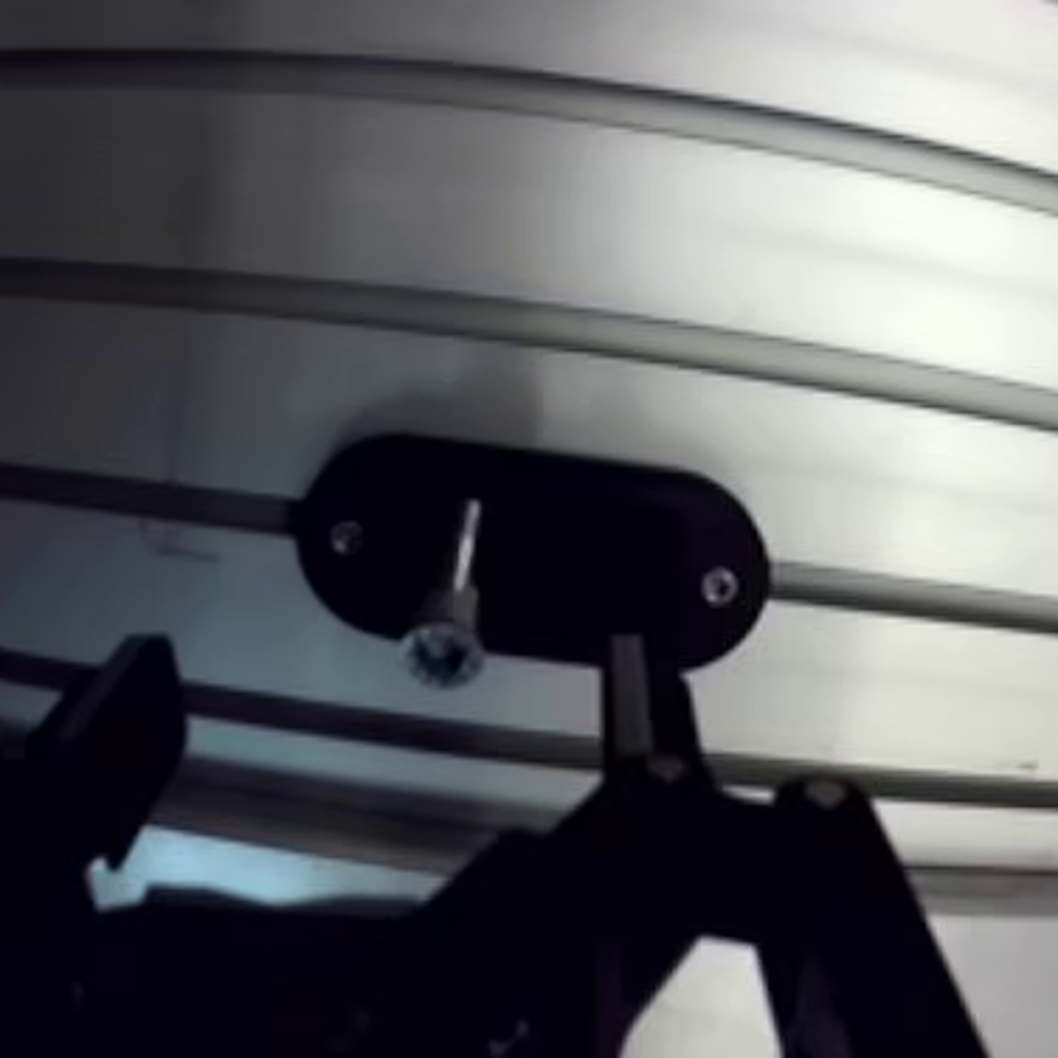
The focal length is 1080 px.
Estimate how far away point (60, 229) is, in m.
0.219
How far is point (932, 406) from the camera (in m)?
0.236
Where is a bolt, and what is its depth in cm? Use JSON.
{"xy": [721, 581], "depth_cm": 23.6}
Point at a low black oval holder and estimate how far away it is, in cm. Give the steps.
Pixel: (617, 550)
Opposite edges: (296, 521), (767, 587)
Size in the image = √((767 − 296)² + (587 − 521)²) = 476 px
Actual size ≈ 10.4 cm
Depth = focal length × actual size ÷ size in the image = 1080 × 10.4 ÷ 476 = 23.6 cm
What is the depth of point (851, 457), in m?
0.237
